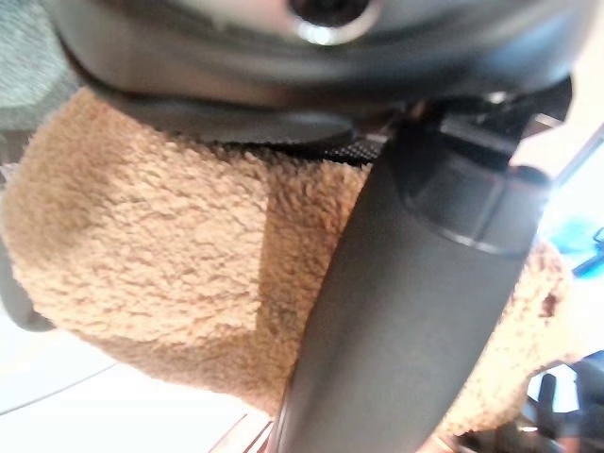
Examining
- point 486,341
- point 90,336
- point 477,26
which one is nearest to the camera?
point 477,26

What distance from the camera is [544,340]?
98 millimetres

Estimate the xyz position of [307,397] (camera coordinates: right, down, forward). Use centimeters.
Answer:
(-0.2, 4.2, 7.5)

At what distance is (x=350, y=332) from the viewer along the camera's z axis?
0.067 meters

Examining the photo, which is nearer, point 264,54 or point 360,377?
point 264,54

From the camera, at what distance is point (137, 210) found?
0.079 meters

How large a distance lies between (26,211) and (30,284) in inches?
0.87

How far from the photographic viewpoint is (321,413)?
0.072 meters

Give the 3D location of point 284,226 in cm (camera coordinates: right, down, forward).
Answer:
(-0.9, -0.3, 7.9)

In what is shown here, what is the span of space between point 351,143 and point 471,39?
1.20 inches

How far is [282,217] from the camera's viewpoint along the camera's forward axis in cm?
7.9

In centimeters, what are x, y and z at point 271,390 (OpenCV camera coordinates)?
(-1.3, 4.7, 8.7)

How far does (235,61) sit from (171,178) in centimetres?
4.2

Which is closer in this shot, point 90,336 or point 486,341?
point 486,341

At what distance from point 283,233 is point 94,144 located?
0.057m

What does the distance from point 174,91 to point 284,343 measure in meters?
0.069

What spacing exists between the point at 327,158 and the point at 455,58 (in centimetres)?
3.7

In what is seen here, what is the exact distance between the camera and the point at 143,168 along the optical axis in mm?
75

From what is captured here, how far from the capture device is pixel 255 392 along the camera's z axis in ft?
0.289

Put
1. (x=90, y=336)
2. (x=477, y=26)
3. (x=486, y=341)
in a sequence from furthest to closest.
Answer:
(x=90, y=336) > (x=486, y=341) > (x=477, y=26)

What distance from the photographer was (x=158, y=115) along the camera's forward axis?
61 mm

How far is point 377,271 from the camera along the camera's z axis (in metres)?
0.062
